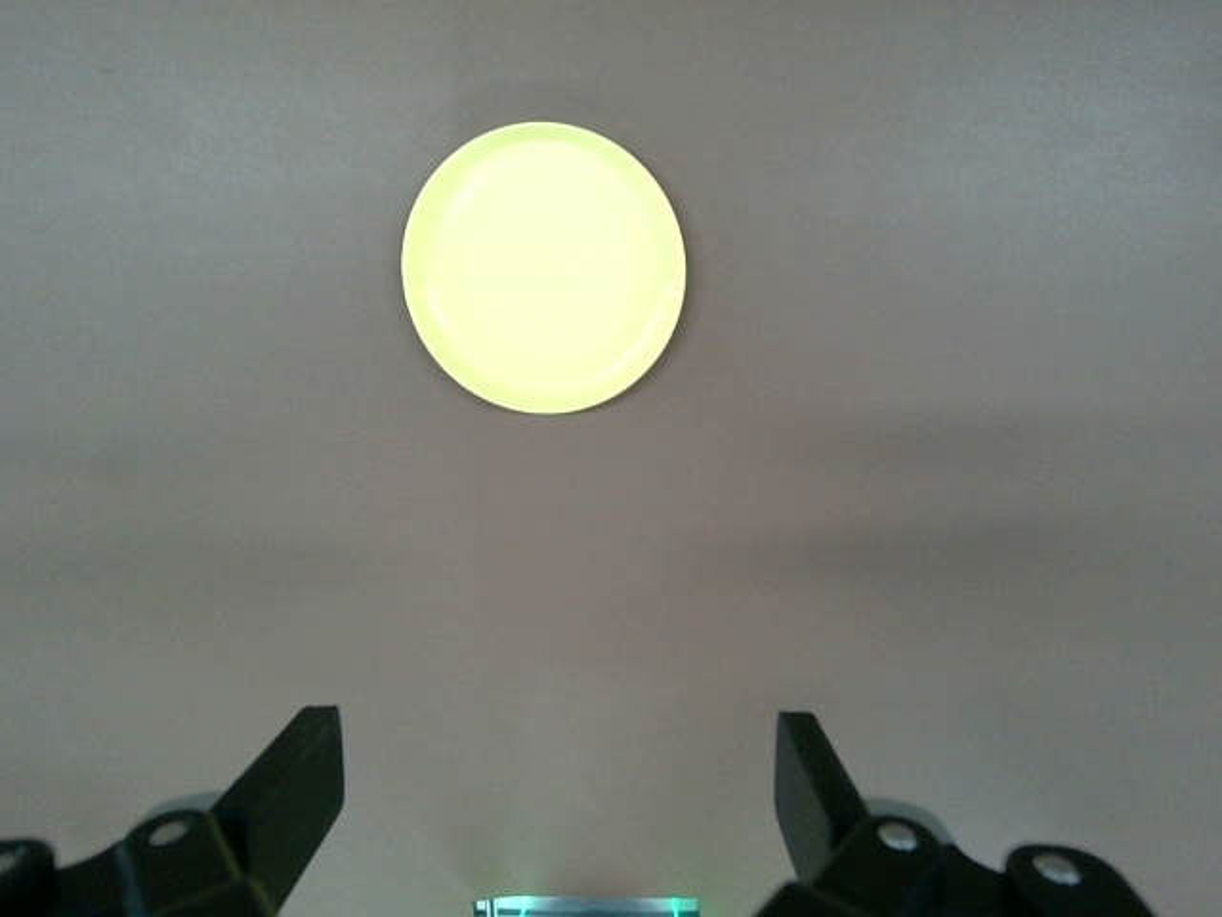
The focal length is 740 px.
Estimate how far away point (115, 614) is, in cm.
55.8
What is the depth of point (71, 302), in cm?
50.6
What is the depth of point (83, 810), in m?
0.597
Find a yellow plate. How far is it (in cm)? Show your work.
Pixel: (545, 266)
Edge pixels: (544, 123), (544, 413)
Size in the image = 413 - 123 = 290 px
True size ≈ 18.7 cm
Depth = focal length * true size / size in the image = 740 * 18.7 / 290 = 47.7 cm
